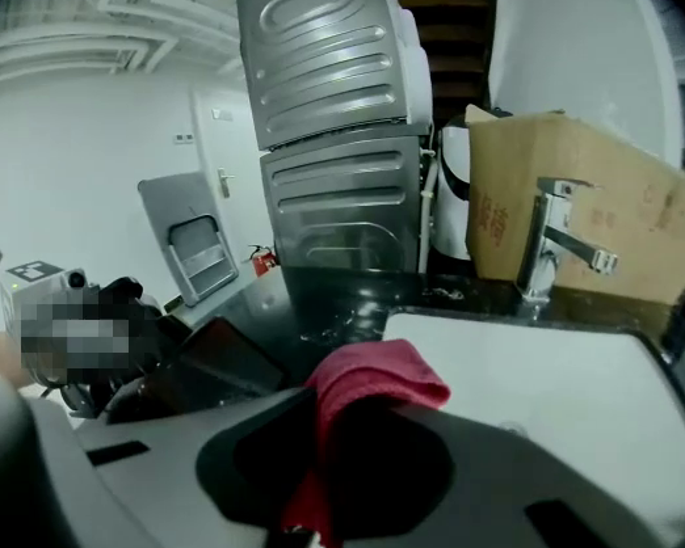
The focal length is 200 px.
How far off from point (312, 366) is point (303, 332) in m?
0.058

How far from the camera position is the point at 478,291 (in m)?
0.270

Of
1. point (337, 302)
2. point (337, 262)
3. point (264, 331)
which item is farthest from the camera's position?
point (337, 262)

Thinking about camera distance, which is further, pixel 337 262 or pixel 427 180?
pixel 337 262

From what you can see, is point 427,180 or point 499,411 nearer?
point 499,411

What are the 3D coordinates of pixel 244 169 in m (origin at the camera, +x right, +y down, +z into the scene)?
(-1.169, -1.299, 2.150)

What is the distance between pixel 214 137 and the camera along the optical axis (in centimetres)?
170.0

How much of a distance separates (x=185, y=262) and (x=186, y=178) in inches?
28.94

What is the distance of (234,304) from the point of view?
12.33 inches

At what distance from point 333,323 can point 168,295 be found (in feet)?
6.187

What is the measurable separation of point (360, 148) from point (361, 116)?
87mm

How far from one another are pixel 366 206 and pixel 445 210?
2.420 ft

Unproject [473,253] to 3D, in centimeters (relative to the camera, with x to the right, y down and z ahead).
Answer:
(42.8, -7.4, 59.2)

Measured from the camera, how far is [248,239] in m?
2.327

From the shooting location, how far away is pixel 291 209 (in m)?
0.650

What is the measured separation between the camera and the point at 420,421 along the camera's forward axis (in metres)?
0.057

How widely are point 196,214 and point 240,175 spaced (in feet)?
3.024

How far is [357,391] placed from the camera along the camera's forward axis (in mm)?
81

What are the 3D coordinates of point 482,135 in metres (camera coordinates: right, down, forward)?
(0.368, -0.372, 0.416)

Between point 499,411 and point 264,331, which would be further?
point 264,331

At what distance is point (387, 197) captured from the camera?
534 millimetres

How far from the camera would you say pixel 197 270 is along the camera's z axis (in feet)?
4.905

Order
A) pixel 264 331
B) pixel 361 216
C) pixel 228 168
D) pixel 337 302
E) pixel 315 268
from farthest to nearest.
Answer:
pixel 228 168 > pixel 361 216 > pixel 315 268 > pixel 337 302 > pixel 264 331
